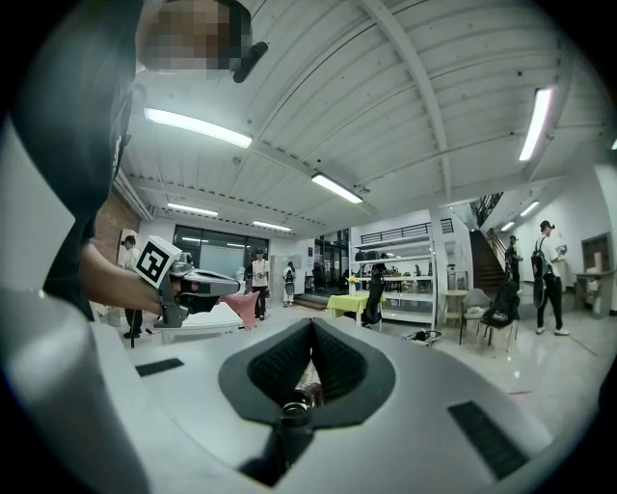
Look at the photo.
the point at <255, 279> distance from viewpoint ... 327.0 cm
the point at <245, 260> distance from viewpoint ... 525.1 cm
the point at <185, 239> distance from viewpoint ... 401.8 cm
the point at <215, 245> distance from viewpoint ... 465.8 cm
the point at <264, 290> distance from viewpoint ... 342.4 cm
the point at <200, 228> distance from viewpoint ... 436.1 cm
